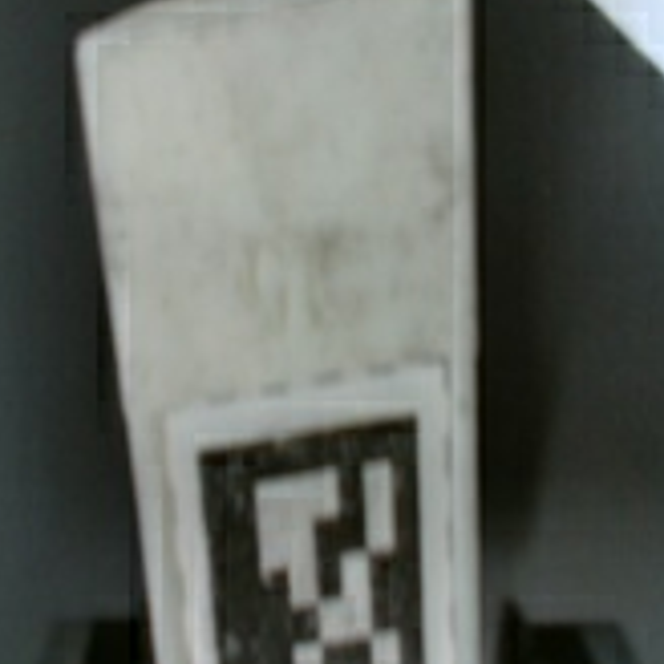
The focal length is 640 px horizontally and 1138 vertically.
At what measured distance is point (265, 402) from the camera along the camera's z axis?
62 millimetres

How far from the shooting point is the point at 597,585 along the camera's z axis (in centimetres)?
9.9

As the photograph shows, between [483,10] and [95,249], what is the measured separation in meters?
0.05

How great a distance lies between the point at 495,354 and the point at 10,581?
7.3 centimetres

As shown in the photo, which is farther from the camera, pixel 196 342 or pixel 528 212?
pixel 528 212

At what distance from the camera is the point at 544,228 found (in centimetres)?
8.8

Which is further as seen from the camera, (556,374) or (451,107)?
(556,374)

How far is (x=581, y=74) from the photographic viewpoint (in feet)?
0.28

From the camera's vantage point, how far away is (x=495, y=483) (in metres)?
0.10

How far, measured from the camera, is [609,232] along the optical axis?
0.09 meters

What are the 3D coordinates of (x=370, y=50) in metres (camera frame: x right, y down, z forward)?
(0.003, -0.014, 0.056)

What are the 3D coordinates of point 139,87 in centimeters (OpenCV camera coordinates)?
(-1.7, -1.2, 5.5)

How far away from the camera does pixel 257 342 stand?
6.0cm

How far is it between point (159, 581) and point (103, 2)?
4.2 centimetres

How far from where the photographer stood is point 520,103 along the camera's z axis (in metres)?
0.09

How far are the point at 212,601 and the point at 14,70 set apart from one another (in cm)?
4.7

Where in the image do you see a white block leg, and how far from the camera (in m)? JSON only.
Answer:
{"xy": [285, 249], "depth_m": 0.059}
